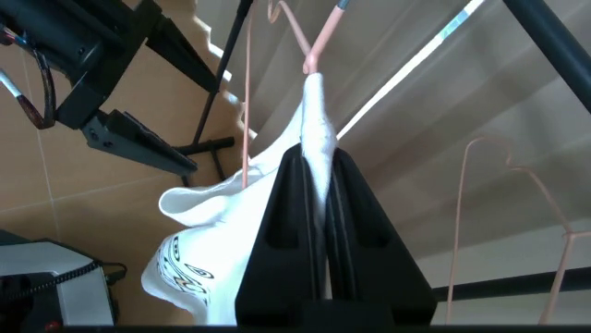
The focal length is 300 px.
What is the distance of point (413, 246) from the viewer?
0.76m

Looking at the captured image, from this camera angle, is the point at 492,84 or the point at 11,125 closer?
the point at 492,84

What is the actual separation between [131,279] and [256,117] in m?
0.82

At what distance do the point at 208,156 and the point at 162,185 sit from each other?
0.784ft

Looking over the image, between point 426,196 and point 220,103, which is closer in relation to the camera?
point 426,196

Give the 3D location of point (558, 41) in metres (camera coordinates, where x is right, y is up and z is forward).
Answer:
(0.257, 0.118, 0.288)

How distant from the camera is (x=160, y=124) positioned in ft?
4.30

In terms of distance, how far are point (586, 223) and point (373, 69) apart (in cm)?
50.9

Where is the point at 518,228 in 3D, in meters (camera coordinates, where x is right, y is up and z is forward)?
(0.405, -0.120, 0.532)

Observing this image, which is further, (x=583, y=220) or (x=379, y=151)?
(x=379, y=151)

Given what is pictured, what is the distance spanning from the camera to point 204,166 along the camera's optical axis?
4.337ft

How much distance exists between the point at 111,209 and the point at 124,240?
12.8 centimetres

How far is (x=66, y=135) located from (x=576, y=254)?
1.50 meters

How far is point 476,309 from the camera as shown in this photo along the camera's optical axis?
650 mm

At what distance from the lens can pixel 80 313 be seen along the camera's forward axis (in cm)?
73.4

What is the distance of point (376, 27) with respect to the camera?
2.313 ft

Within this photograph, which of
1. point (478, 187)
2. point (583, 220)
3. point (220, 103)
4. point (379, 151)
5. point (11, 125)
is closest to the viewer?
point (583, 220)

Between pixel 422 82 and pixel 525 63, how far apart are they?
19.0 centimetres

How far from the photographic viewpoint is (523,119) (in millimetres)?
495

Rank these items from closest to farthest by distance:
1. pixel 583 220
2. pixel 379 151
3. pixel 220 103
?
pixel 583 220, pixel 379 151, pixel 220 103

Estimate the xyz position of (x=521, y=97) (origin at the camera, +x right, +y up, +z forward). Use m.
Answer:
(0.378, 0.108, 0.493)

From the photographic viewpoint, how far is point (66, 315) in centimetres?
72.1

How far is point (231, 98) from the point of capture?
5.104 feet
